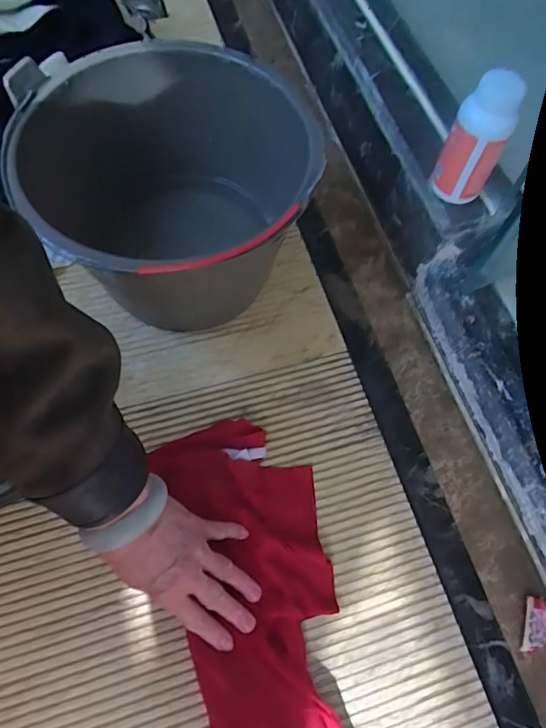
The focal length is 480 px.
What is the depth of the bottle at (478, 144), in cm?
47.1
